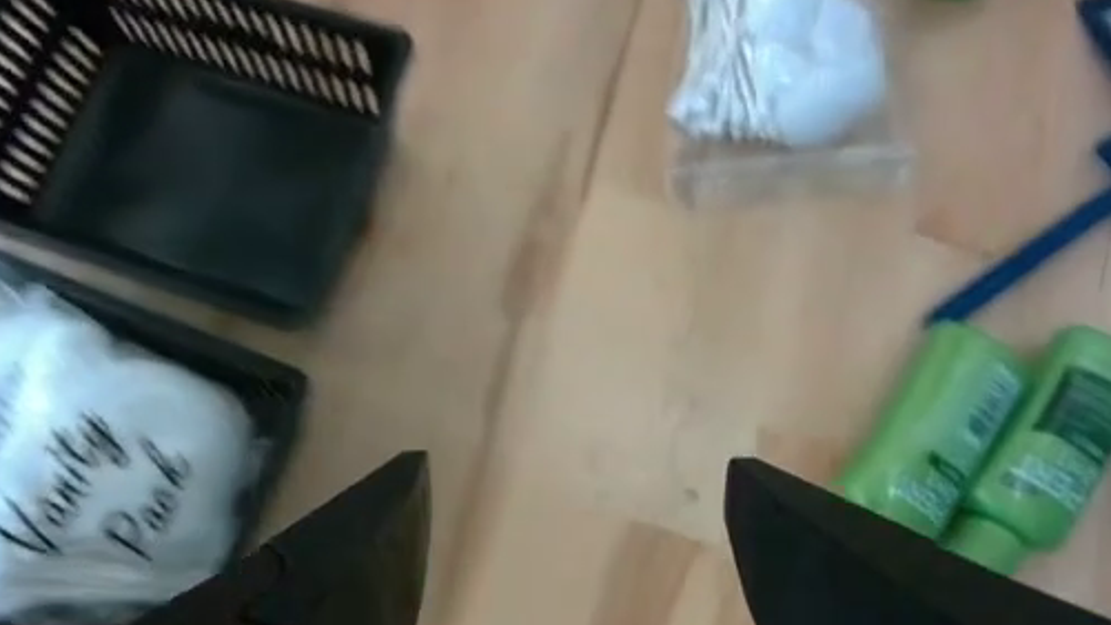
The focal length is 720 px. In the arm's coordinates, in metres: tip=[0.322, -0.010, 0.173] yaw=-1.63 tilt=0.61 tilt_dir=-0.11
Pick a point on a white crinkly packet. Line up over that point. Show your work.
White crinkly packet: pixel (21, 464)
Where the gripper would land: (529, 522)
Error right in the picture ≈ -0.148 m
Error up in the picture ≈ 0.014 m
Picture right, in the arm's axes = (cos(yaw), sin(yaw)) = (cos(-1.63), sin(-1.63)) = (-0.059, -0.998)
Picture up, in the arm's axes = (-sin(yaw), cos(yaw)) = (0.998, -0.059)
Move = error right × picture right + error up × picture up = -0.148 × (-0.059, -0.998) + 0.014 × (0.998, -0.059) = (0.023, 0.147) m
Target = tip + move = (0.322, -0.010) + (0.023, 0.147) = (0.345, 0.137) m
Distance to move = √(0.023² + 0.147²) = 0.149 m
Lined up to begin with (within 0.02 m)? 0.149 ≥ 0.02, so no
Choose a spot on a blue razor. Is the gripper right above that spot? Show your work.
Blue razor: pixel (1052, 233)
Where the gripper would land: (529, 522)
Error right in the picture ≈ 0.204 m
Error up in the picture ≈ 0.107 m
Picture right, in the arm's axes = (cos(yaw), sin(yaw)) = (cos(-1.63), sin(-1.63)) = (-0.059, -0.998)
Picture up, in the arm's axes = (-sin(yaw), cos(yaw)) = (0.998, -0.059)
Move = error right × picture right + error up × picture up = 0.204 × (-0.059, -0.998) + 0.107 × (0.998, -0.059) = (0.095, -0.210) m
Target = tip + move = (0.322, -0.010) + (0.095, -0.210) = (0.417, -0.220) m
Distance to move = √(0.095² + (-0.210)²) = 0.230 m
Lined up (within 0.02 m)? 0.230 ≥ 0.02, so no
